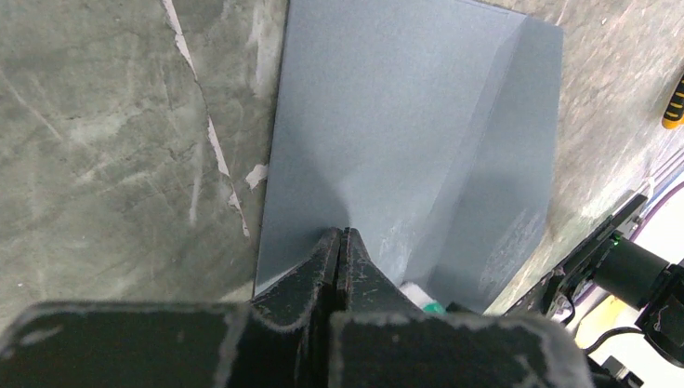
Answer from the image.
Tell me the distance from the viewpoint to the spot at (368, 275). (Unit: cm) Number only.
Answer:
9.6
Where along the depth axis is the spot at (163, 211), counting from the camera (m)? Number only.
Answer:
0.107
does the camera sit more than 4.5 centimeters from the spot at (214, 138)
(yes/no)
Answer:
Yes
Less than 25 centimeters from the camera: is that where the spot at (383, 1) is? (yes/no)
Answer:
Yes
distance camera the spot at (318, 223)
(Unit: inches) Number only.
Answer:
5.7
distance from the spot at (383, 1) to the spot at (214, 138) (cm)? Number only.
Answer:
6.2
